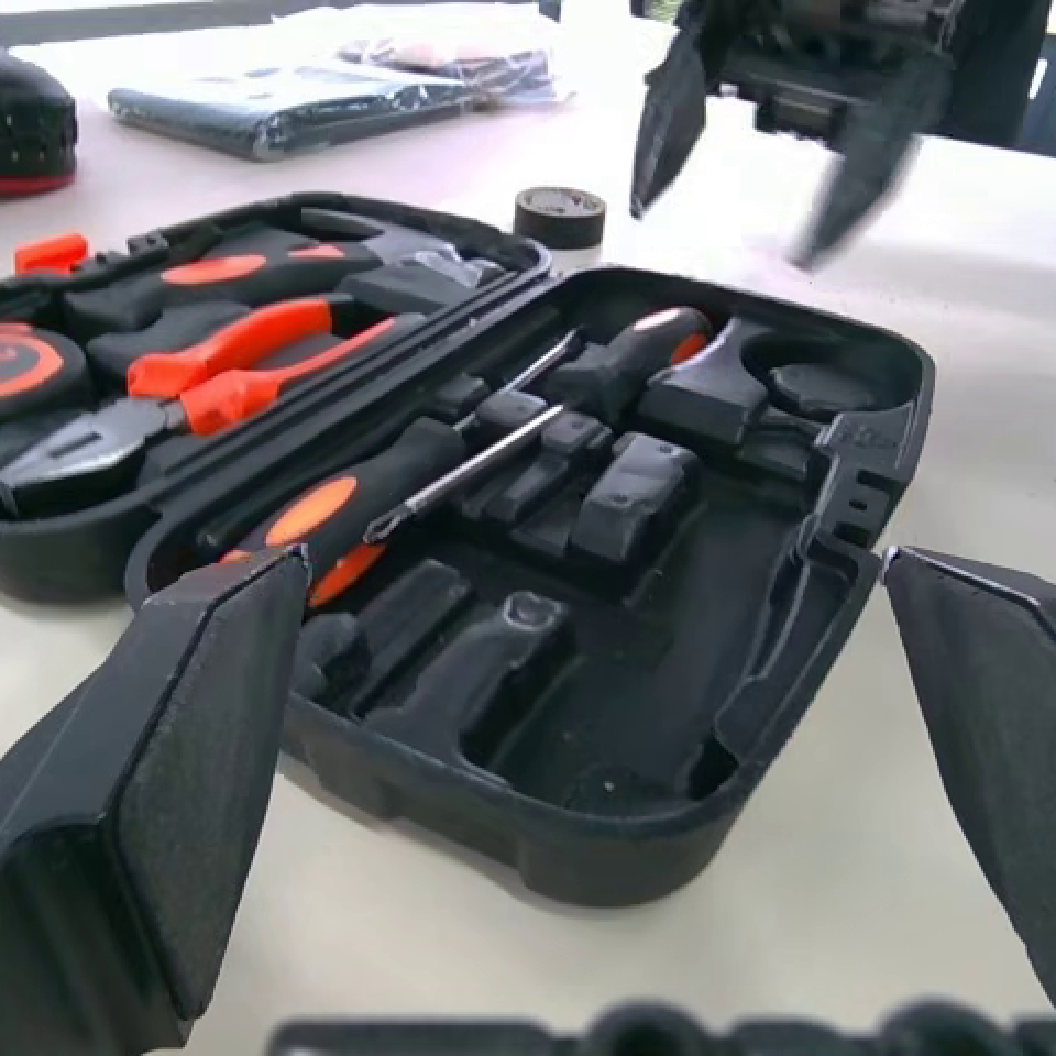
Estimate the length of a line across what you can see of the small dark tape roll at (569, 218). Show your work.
Real span: about 4.7 cm
Endpoints: (513, 218), (603, 218)
Span in pixels = 603 - 513 = 90 px
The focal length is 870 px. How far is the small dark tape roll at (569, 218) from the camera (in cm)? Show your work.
Distance = focal length * real span / span in pixels = 870 * 4.7 / 90 = 45.4 cm
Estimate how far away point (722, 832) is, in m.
0.153
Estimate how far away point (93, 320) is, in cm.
28.6
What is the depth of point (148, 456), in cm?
22.4
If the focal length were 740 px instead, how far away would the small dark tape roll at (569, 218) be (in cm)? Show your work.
Distance = focal length * real span / span in pixels = 740 * 4.7 / 90 = 38.6 cm
